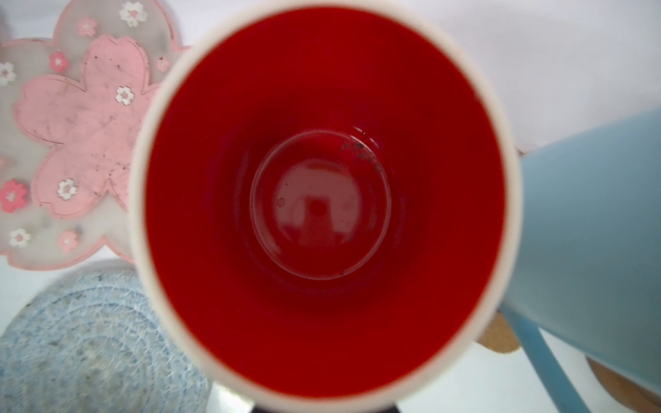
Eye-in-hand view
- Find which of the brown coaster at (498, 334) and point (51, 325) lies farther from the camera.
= brown coaster at (498, 334)
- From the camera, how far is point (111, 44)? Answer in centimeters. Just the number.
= 13.2
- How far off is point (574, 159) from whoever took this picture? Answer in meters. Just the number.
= 0.077
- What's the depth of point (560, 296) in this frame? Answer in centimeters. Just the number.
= 7.4
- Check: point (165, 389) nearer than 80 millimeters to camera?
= no
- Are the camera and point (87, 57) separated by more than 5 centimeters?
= yes
